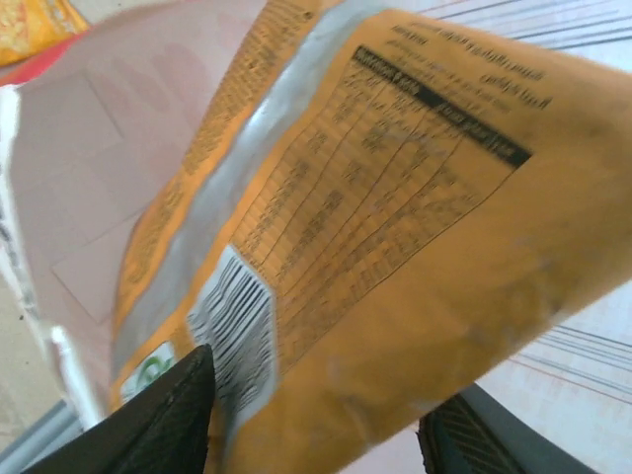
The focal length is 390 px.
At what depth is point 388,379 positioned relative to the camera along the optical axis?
7.3 cm

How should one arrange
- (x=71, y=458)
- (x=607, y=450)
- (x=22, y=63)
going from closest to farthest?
(x=71, y=458) → (x=607, y=450) → (x=22, y=63)

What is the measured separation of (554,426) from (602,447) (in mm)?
27

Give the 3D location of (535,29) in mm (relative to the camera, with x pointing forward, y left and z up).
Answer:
(333, -192, 178)

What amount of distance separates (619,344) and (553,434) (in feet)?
0.30

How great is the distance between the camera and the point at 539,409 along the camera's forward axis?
0.904 ft

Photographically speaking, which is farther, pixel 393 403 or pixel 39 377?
pixel 39 377

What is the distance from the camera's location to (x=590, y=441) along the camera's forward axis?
25.1cm

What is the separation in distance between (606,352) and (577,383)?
0.04 m

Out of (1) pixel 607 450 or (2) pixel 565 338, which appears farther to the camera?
(2) pixel 565 338

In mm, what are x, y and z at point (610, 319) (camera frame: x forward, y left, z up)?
(307, -237, -68)

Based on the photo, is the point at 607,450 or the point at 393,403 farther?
the point at 607,450

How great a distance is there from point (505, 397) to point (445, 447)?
0.841 ft

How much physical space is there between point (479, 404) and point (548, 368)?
0.917 feet

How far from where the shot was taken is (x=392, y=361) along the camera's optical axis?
0.07 meters

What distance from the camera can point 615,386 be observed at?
0.886ft

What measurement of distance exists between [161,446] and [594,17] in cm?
40.2

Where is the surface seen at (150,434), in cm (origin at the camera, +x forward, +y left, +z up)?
(6.2, 2.6, -3.2)

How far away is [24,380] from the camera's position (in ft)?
1.09

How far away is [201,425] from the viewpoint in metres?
0.08

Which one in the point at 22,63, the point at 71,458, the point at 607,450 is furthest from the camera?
the point at 22,63

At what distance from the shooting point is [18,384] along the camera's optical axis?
0.33 meters

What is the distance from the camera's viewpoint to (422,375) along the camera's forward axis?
2.82 inches
